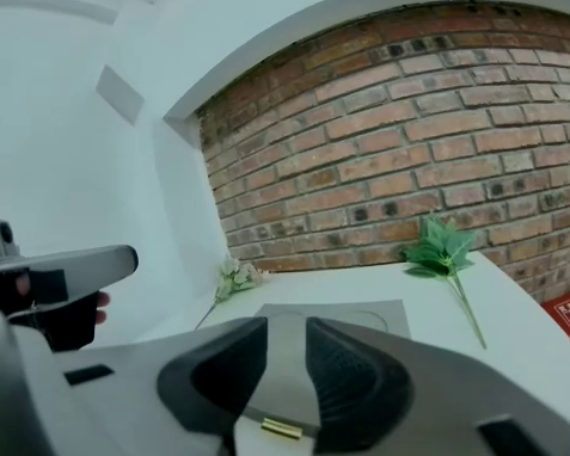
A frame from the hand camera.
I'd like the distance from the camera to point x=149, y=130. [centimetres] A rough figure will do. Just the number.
49
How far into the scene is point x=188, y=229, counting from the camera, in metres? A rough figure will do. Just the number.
0.58
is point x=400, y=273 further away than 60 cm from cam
no
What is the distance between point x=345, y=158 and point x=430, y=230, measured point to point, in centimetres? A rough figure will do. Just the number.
27
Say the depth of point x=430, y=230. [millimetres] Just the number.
333
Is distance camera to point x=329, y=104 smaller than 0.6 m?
yes
